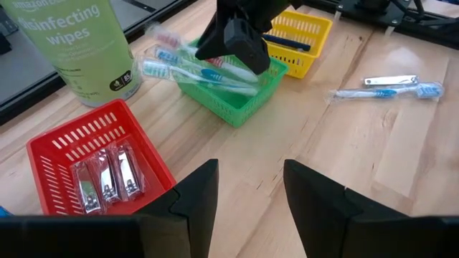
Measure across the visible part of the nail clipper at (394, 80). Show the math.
True span ≈ 8.7 cm
Edges: (363, 82), (418, 79)
Span in pixels = √((418 − 363)² + (82 − 79)²) = 55 px
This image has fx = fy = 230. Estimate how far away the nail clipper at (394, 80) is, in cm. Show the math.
Depth = focal length × true span / span in pixels = 230 × 8.7 / 55 = 36.4 cm
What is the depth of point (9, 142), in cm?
32.7
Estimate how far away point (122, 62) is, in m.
0.33
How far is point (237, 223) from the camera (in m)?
0.26
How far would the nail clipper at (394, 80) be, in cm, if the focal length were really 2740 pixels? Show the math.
Depth = focal length × true span / span in pixels = 2740 × 8.7 / 55 = 433.4 cm
